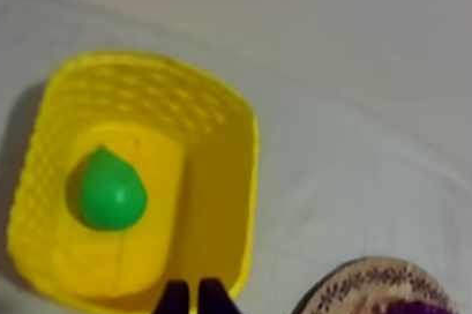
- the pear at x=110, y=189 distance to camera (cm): 40.1
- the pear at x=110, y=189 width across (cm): 6.0
